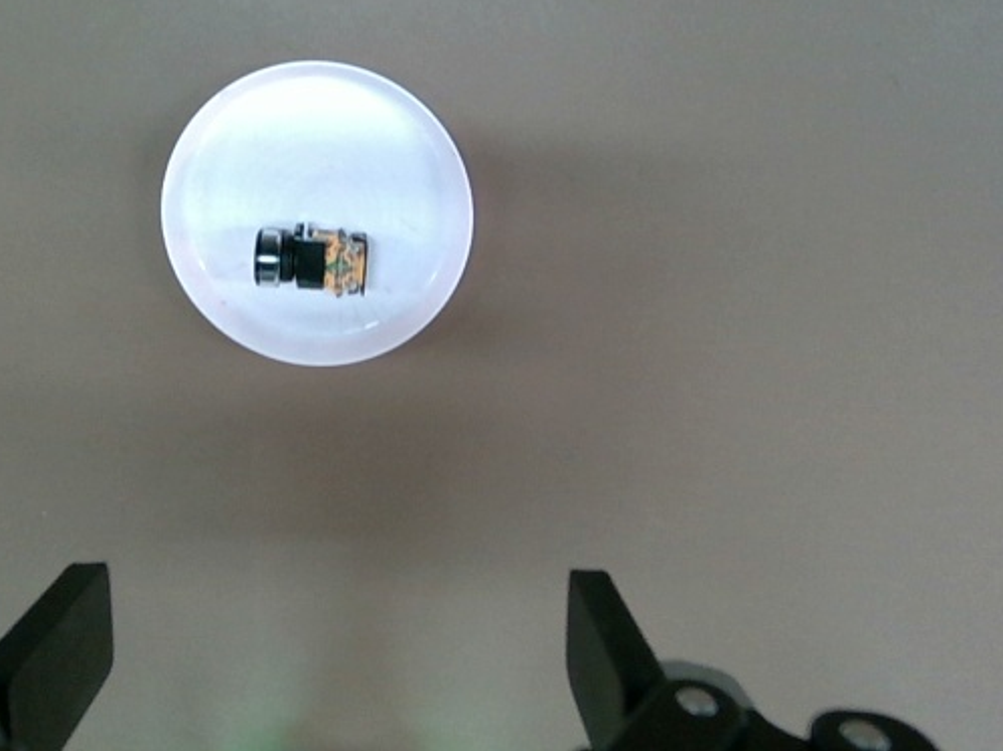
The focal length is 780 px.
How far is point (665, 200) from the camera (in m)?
0.479
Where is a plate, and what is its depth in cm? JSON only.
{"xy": [309, 141], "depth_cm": 46.5}
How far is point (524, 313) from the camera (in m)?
0.504
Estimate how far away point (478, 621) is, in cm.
58.5
